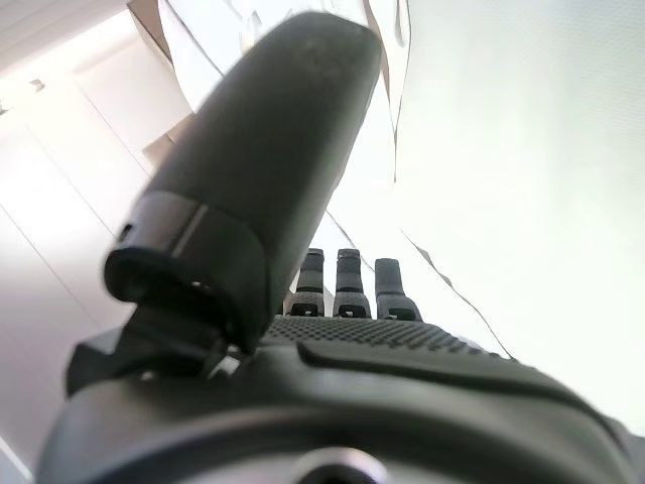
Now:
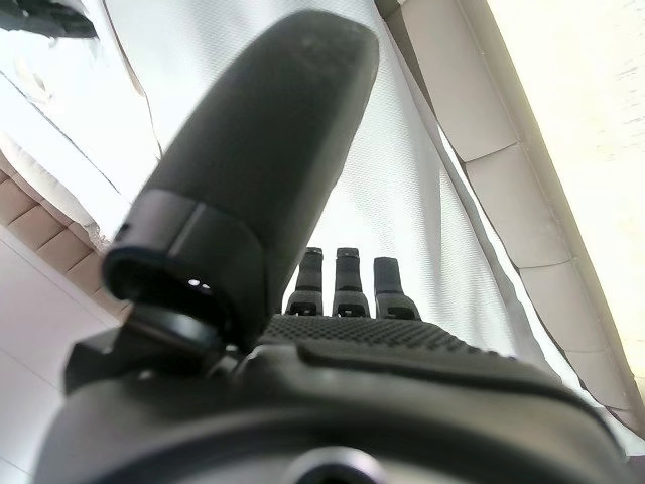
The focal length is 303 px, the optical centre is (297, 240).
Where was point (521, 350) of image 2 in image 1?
out of view
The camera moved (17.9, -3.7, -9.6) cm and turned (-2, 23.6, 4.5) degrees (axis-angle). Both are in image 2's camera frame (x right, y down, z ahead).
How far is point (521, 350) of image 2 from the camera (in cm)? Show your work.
In image 1: out of view, so can't triangulate
Estimated depth ~ 66.2 cm
